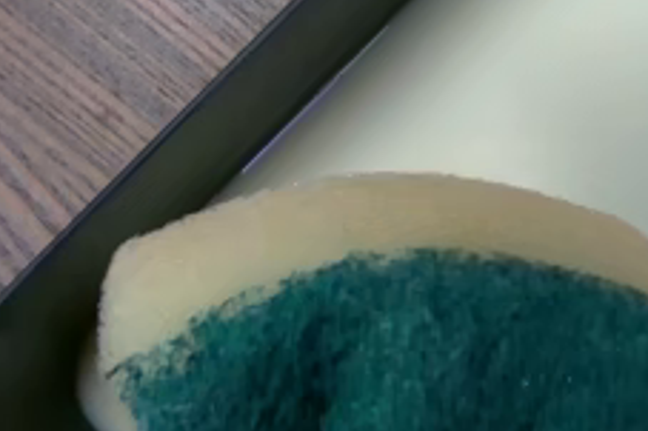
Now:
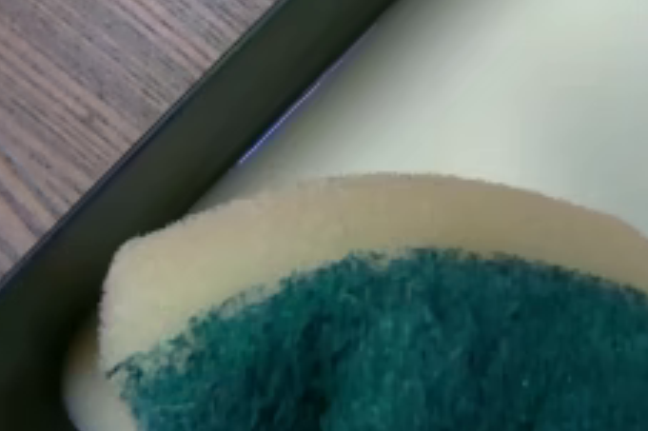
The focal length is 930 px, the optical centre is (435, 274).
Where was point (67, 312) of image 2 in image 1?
[81, 309]
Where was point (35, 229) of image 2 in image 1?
[51, 227]
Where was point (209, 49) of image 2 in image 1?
[224, 48]
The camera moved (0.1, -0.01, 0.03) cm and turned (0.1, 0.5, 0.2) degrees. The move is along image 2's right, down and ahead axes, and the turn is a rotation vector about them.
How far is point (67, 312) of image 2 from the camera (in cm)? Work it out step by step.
In image 1: (81, 309)
Lens distortion: small
Corrected for the turn = (81, 309) rotated by (-0.1, -0.5, -0.2) degrees = (72, 312)
Parallax in x = 72 - 67 = 5 px, too small to triangulate
Depth ≈ 17.4 cm
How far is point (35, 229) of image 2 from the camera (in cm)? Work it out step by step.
In image 1: (51, 227)
Lens distortion: small
Corrected for the turn = (51, 227) rotated by (-0.1, -0.5, -0.2) degrees = (41, 230)
Parallax in x = 41 - 35 = 6 px, too small to triangulate
Depth ≈ 18.7 cm
